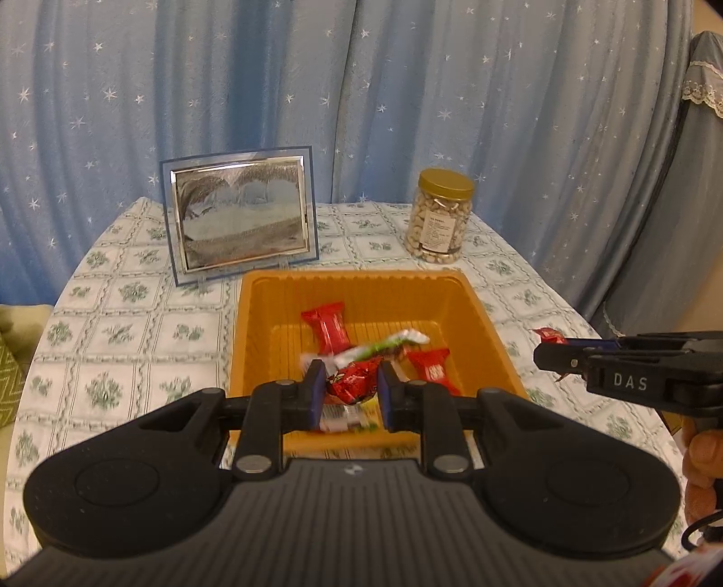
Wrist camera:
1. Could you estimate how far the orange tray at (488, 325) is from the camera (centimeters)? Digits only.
35.1
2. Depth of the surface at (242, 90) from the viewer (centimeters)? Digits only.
58.0
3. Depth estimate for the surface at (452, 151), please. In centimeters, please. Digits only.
72.5
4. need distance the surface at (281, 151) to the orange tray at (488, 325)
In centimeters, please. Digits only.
35.4
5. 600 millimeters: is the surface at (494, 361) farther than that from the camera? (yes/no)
no
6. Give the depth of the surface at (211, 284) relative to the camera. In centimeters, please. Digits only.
44.4
